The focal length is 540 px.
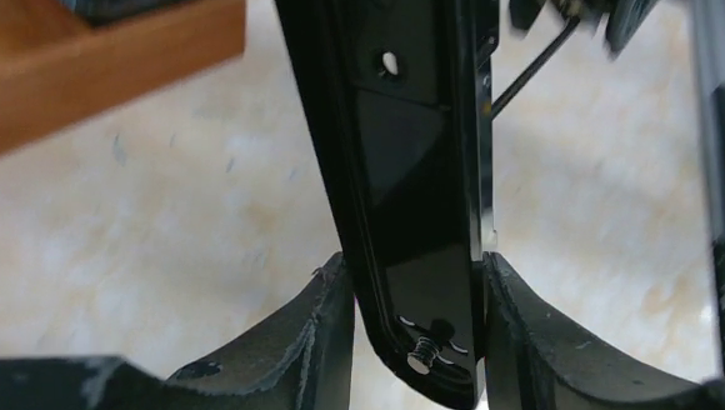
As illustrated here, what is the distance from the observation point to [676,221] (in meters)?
0.350

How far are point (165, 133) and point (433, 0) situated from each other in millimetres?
268

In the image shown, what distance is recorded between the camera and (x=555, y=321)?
0.306 feet

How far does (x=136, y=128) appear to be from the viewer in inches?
12.37

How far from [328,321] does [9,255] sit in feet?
0.742

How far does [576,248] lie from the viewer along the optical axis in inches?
12.70

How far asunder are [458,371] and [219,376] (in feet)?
0.239

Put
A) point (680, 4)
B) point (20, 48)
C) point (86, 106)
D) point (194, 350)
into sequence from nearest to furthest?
point (194, 350), point (86, 106), point (20, 48), point (680, 4)

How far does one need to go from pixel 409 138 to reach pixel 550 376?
0.149ft

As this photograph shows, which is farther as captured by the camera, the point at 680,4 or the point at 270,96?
the point at 680,4

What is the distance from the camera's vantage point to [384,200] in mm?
104

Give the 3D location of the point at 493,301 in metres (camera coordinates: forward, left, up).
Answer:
(0.111, -0.027, -0.020)

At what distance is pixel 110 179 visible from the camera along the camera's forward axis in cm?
29.3

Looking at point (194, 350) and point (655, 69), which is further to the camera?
point (655, 69)

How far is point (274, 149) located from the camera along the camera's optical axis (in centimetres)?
32.3

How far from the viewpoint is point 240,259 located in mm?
281

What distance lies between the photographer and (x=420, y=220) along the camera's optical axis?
0.104m

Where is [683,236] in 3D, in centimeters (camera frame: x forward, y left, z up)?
(34.4, -21.7, -2.2)

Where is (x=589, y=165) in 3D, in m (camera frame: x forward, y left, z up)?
(0.365, -0.160, 0.028)

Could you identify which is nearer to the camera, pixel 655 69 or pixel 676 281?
pixel 676 281

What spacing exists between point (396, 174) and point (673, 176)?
35.5 centimetres

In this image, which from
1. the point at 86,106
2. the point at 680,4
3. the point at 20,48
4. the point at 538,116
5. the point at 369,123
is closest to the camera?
the point at 369,123

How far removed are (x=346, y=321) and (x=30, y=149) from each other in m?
0.254
